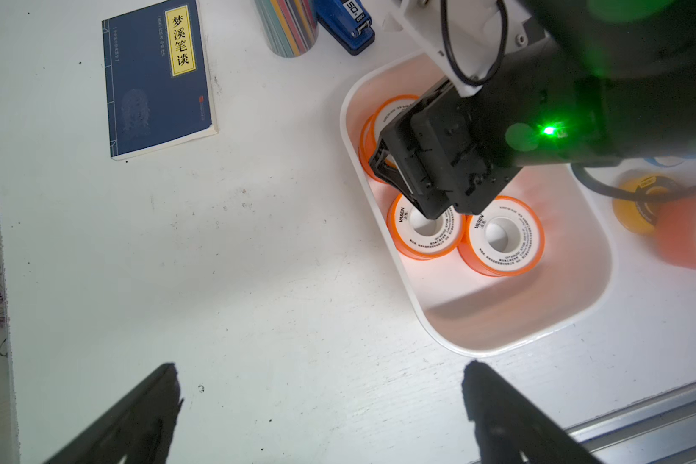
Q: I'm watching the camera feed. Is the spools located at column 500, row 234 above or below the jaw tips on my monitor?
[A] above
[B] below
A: A
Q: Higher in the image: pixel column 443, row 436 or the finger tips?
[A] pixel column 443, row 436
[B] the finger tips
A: B
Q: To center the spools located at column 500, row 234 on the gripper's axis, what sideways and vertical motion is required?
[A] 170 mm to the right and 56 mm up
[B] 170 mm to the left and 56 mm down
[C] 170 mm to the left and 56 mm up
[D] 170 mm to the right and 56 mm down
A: D
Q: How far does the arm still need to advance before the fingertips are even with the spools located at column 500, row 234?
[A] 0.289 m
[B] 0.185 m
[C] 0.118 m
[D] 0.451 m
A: B
